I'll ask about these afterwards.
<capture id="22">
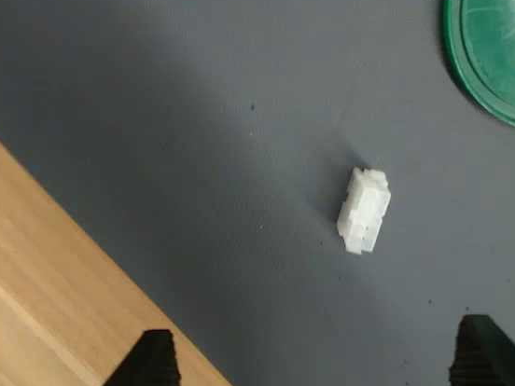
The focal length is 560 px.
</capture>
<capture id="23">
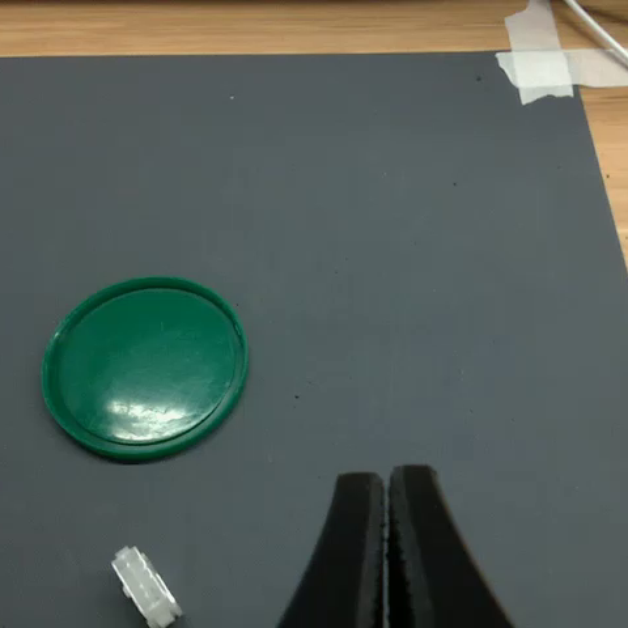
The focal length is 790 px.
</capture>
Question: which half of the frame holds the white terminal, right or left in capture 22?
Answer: right

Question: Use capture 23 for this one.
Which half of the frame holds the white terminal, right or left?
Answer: left

